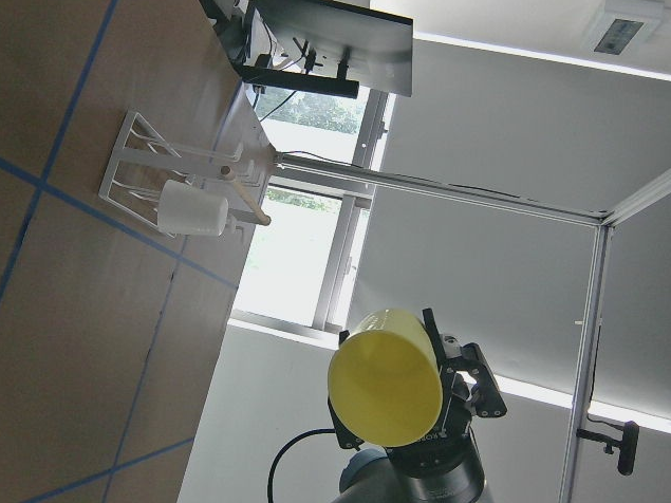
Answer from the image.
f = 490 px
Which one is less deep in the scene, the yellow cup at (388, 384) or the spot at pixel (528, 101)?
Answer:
yellow cup at (388, 384)
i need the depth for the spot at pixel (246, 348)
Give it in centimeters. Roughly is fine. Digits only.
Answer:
247
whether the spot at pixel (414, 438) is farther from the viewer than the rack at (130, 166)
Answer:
nope
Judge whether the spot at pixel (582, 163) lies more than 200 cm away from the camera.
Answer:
yep
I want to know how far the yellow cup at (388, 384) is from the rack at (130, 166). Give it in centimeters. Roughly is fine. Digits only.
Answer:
54
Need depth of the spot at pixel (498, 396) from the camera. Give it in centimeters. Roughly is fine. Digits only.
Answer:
44
